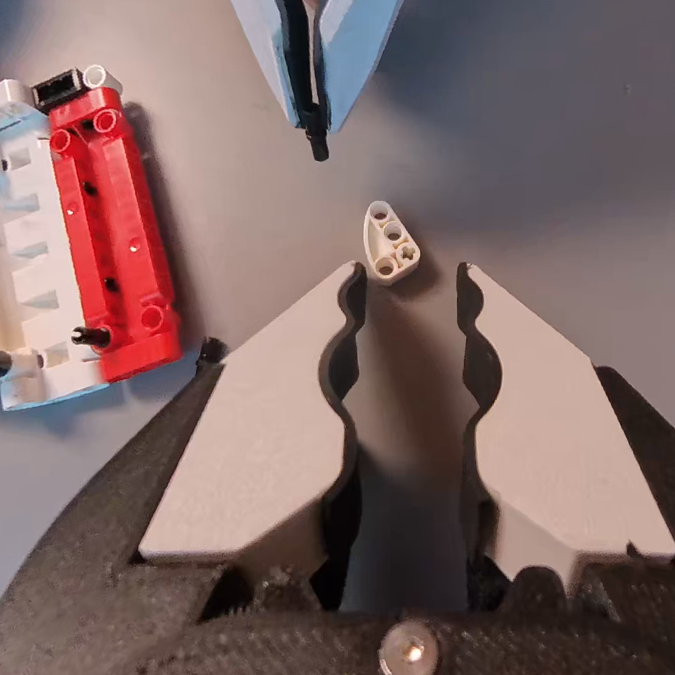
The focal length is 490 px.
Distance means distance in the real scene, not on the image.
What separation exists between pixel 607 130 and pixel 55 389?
7.51 inches

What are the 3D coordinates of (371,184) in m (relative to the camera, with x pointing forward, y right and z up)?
(0.161, 0.013, 0.052)

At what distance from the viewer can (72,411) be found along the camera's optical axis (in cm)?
16.1

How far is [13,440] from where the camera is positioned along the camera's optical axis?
16.1cm

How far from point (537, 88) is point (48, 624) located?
184 millimetres

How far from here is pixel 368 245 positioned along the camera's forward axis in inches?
6.05

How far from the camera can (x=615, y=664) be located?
4.7 centimetres

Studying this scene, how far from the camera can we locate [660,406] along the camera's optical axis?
0.138m

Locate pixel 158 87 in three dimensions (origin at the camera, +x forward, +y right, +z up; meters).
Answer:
(0.175, -0.058, 0.086)

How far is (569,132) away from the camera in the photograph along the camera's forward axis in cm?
15.5

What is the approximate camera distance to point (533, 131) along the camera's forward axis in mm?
157

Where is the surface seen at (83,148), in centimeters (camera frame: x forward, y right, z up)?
(16.9, -7.8, 6.1)

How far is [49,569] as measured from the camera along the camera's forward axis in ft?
0.227

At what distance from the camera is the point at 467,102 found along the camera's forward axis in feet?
0.530
